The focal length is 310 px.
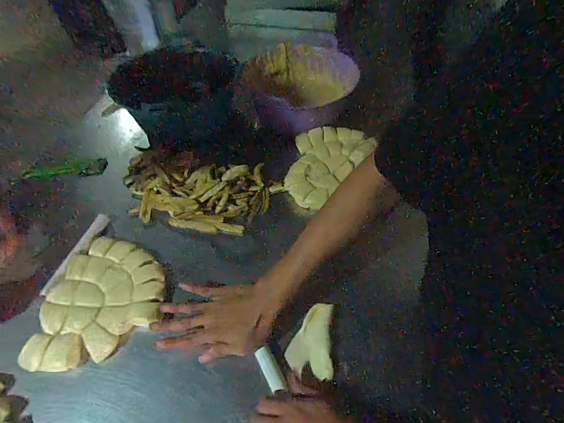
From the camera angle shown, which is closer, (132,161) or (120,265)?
(120,265)

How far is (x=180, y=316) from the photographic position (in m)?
0.47

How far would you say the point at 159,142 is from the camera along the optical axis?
71.8cm

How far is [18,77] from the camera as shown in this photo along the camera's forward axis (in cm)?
62.0

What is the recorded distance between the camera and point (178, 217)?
1.993ft

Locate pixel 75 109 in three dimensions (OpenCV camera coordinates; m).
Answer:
(-0.472, -0.234, 0.705)

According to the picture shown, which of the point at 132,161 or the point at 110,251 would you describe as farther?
the point at 132,161

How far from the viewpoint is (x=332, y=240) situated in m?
0.43

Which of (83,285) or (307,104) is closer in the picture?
(83,285)

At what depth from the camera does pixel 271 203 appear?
0.62 m

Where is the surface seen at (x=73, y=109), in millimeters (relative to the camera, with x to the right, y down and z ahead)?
(-474, -233, 703)

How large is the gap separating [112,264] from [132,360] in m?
0.17

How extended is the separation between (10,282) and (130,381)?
296 mm

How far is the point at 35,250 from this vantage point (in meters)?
0.57

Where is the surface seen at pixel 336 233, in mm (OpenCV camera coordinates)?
(76, 30, 424)

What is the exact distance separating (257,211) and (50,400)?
0.42 metres

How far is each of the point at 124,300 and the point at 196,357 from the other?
0.15 metres

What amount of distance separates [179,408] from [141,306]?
160 mm

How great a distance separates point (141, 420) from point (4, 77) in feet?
2.24

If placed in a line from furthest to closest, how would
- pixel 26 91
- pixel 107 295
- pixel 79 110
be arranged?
1. pixel 79 110
2. pixel 26 91
3. pixel 107 295

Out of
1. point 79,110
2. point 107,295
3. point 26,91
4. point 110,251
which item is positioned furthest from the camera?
point 79,110

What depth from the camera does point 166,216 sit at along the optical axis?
609 millimetres

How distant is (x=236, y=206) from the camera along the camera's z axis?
0.62m
